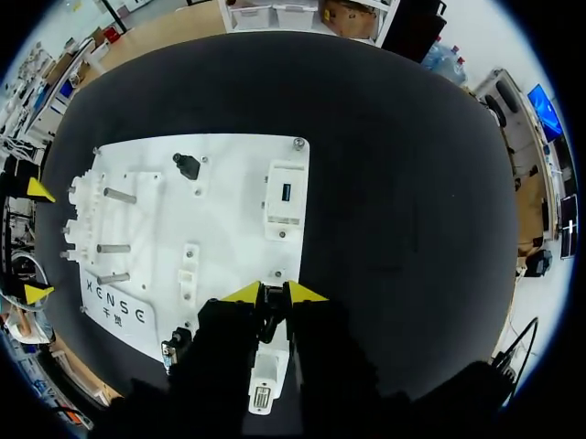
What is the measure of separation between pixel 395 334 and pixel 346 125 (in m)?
0.213

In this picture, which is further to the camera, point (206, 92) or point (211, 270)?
point (206, 92)

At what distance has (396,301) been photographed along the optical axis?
0.145 metres

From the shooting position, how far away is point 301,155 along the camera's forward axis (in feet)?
0.520

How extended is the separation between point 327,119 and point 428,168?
0.122 meters

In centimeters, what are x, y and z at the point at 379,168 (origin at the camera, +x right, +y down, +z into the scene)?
(9.0, -4.3, 16.2)

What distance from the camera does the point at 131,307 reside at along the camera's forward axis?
0.142 metres

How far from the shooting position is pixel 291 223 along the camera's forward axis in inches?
5.19

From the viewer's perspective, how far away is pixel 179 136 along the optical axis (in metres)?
0.168

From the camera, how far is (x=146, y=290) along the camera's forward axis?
145 mm

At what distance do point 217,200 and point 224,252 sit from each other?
4.3cm

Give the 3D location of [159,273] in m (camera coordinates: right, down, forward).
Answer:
(-0.114, 0.055, 0.147)

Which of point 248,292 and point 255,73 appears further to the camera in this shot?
point 255,73

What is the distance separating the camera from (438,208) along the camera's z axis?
0.154 meters

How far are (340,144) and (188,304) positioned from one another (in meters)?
0.200

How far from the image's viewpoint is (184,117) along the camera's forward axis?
0.579 feet

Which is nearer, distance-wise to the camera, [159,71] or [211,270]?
[211,270]

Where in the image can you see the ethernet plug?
[273, 310]
